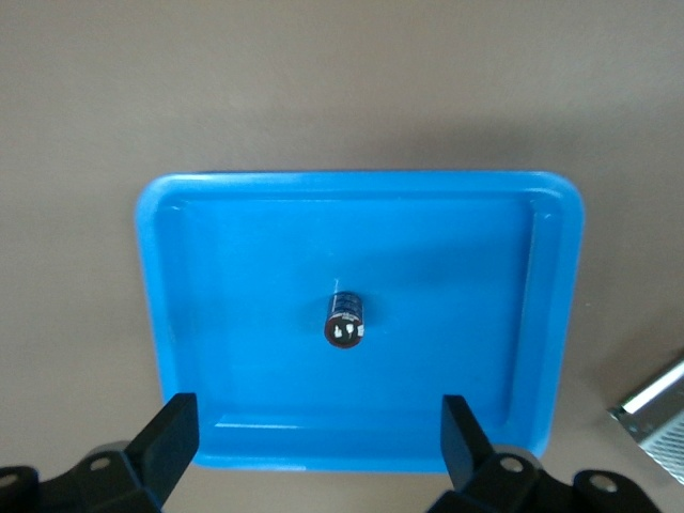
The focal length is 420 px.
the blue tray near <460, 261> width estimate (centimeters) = 33.4
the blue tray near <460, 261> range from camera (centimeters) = 34.4
